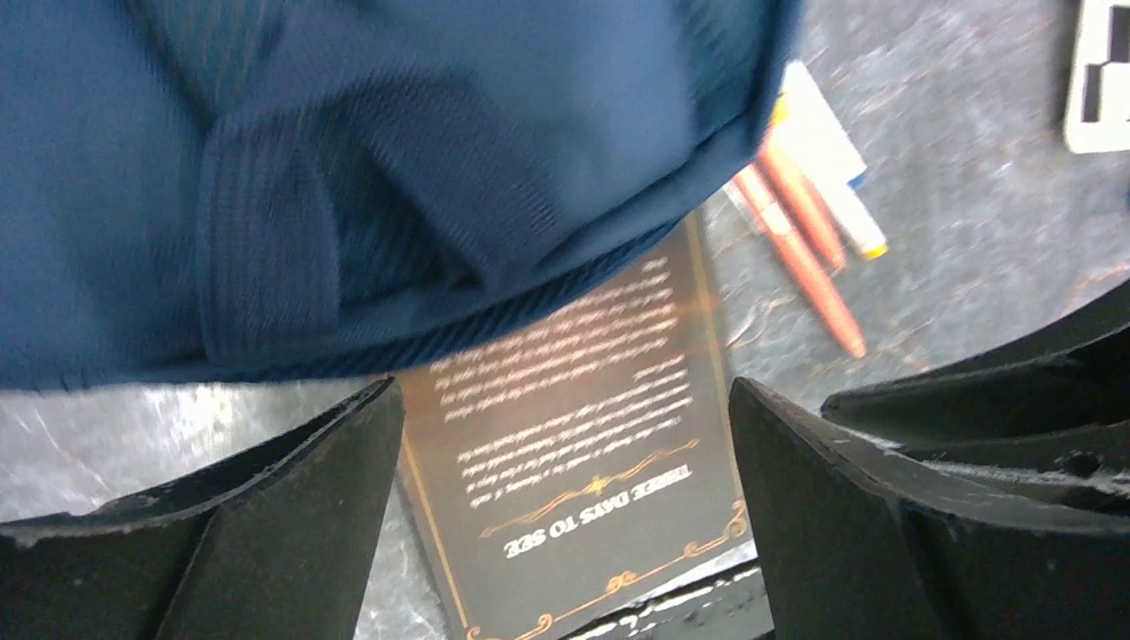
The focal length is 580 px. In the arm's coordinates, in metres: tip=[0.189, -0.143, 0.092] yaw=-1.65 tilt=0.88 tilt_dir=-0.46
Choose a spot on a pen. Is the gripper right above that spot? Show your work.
Pen: at (798, 259)
Spot straight below the gripper: (486, 357)
Offset right in the image ≈ 0.154 m
Offset up in the image ≈ 0.037 m
Image right, in the arm's axes = (cos(yaw), sin(yaw)) = (cos(-1.65), sin(-1.65)) = (-0.079, -0.997)
Image up, in the arm's axes = (-sin(yaw), cos(yaw)) = (0.997, -0.079)
Move = offset right * image right + offset up * image up = 0.154 * (-0.079, -0.997) + 0.037 * (0.997, -0.079) = (0.025, -0.156) m
Goal = tip + move = (0.189, -0.143) + (0.025, -0.156) = (0.214, -0.299) m
Length of the move = sqrt(0.025^2 + (-0.156)^2) = 0.158 m
Lined up (within 0.02 m)? 0.158 >= 0.02, so no
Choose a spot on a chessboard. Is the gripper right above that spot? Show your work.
Chessboard: at (1096, 119)
Spot straight below the gripper: (486, 357)
Offset right in the image ≈ 0.415 m
Offset up in the image ≈ 0.131 m
Image right, in the arm's axes = (cos(yaw), sin(yaw)) = (cos(-1.65), sin(-1.65)) = (-0.079, -0.997)
Image up, in the arm's axes = (-sin(yaw), cos(yaw)) = (0.997, -0.079)
Move = offset right * image right + offset up * image up = 0.415 * (-0.079, -0.997) + 0.131 * (0.997, -0.079) = (0.098, -0.424) m
Goal = tip + move = (0.189, -0.143) + (0.098, -0.424) = (0.287, -0.567) m
Length of the move = sqrt(0.098^2 + (-0.424)^2) = 0.435 m
Lined up (within 0.02 m)? 0.435 >= 0.02, so no
